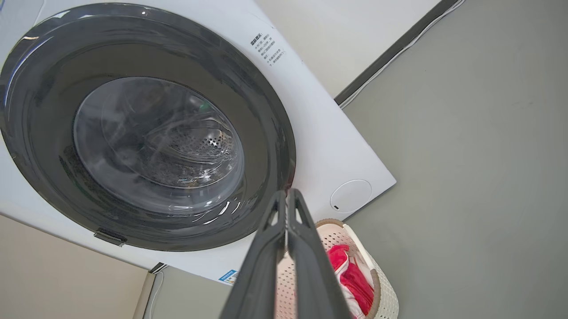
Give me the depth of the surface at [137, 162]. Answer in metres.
0.446 m
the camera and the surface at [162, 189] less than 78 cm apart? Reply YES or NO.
YES
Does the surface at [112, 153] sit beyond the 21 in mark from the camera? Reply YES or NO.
NO
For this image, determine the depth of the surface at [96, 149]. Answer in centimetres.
39.2 cm
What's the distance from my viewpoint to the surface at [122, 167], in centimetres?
43.6 cm
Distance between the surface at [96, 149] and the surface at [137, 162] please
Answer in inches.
2.9 in
